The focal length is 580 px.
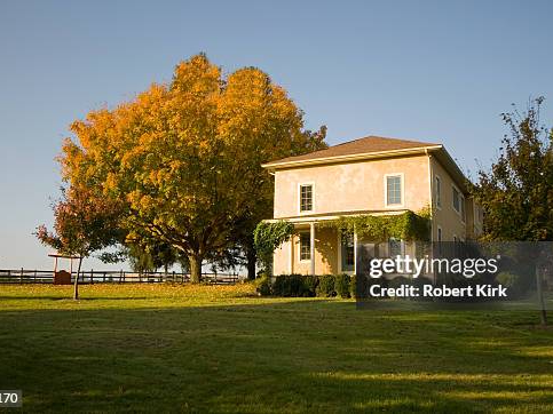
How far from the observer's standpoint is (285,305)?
21.2m

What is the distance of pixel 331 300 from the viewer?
23.8m

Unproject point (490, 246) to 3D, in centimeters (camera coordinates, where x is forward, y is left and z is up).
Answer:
(1793, -664, -122)

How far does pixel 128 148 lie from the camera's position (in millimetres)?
37659

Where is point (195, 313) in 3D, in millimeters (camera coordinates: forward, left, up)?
(17702, 2451, -3230)

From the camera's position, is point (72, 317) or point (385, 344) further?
point (72, 317)

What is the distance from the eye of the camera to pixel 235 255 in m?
50.8

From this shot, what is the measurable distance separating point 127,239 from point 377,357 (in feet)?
103

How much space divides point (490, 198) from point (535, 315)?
4559 millimetres

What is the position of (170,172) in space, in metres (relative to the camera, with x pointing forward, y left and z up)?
(35.95, 6.51, 2.14)

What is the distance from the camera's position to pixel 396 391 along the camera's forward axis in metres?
8.16

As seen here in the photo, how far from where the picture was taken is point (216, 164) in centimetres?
3709

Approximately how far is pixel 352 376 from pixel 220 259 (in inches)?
1652

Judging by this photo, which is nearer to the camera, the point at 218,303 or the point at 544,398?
the point at 544,398

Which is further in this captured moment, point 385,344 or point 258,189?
point 258,189

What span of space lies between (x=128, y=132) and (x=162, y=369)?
30433 millimetres

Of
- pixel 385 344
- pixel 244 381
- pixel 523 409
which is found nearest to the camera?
pixel 523 409

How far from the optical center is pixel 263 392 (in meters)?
8.02

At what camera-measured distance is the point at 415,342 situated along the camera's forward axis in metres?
13.0

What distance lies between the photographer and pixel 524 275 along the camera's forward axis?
2932 cm

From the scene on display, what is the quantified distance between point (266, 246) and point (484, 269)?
421 inches

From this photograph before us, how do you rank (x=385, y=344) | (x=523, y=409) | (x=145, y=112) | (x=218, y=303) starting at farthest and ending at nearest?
1. (x=145, y=112)
2. (x=218, y=303)
3. (x=385, y=344)
4. (x=523, y=409)

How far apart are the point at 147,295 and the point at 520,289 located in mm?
18821
